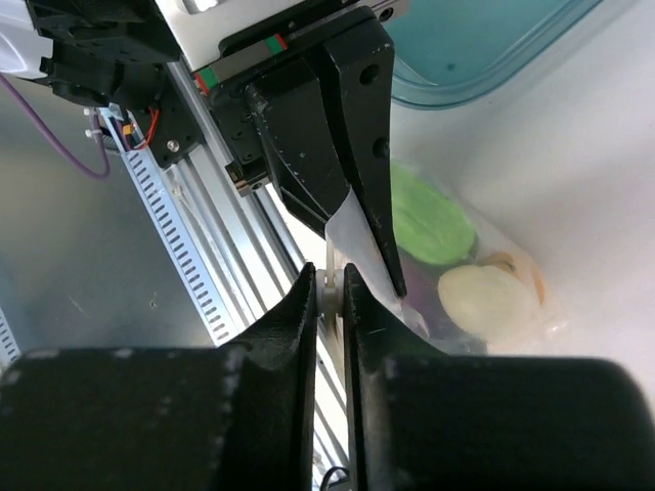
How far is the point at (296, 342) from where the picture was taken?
The point at (296, 342) lies at roughly 0.080 m from the camera.
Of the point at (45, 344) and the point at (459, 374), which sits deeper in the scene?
When the point at (45, 344) and the point at (459, 374) are compared by camera distance, the farther is the point at (45, 344).
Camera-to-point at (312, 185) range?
In camera coordinates, the point at (312, 185) has a depth of 0.164 m.
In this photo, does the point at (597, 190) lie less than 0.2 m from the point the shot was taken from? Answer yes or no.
no
